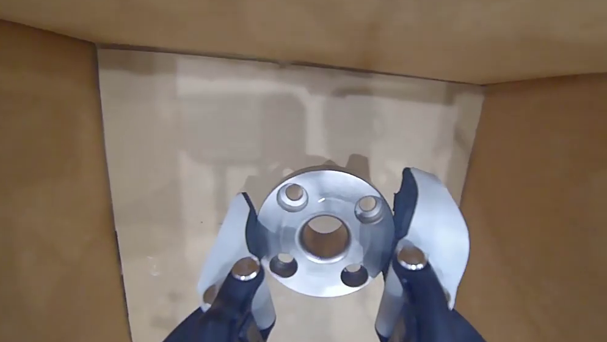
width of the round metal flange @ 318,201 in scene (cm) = 4.9
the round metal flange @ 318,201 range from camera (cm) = 10.8
